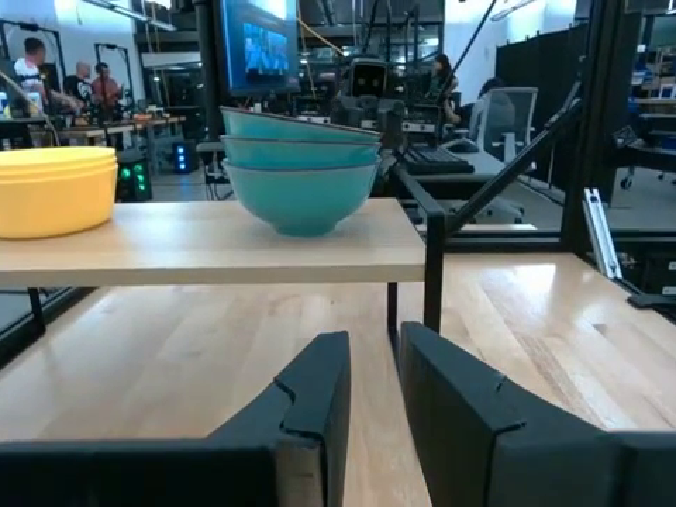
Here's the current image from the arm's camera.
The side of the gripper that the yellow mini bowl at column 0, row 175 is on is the left.
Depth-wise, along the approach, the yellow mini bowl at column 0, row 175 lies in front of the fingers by 22.9 centimetres.
